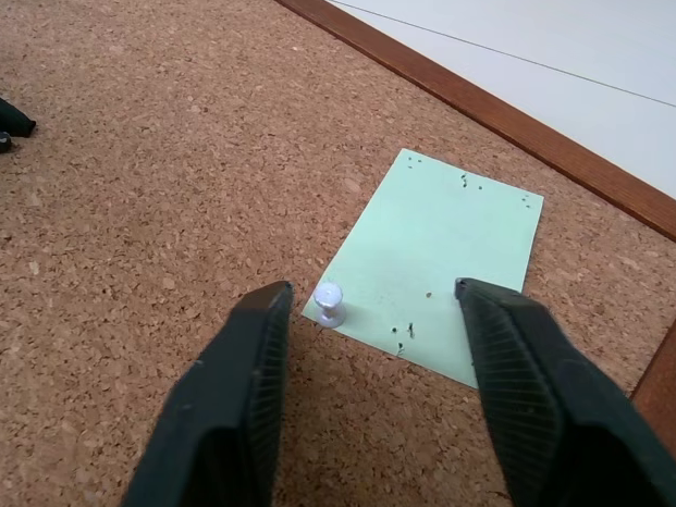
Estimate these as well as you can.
How much extra depth does the spot at pixel (396, 64) have over the spot at pixel (168, 159)? Reply in plain English. Answer: From the camera, the spot at pixel (396, 64) is more distant than the spot at pixel (168, 159) by 0.043 metres.
How far into the scene is the pale green note at (435, 268), counting from the camera? Reply in plain English. Answer: Looking through the camera, the pale green note at (435, 268) is about 0.120 metres away.
how far the spot at pixel (428, 76) from the pale green note at (435, 268)
Reply in plain English. Answer: The straight-line distance between the spot at pixel (428, 76) and the pale green note at (435, 268) is 0.096 metres.
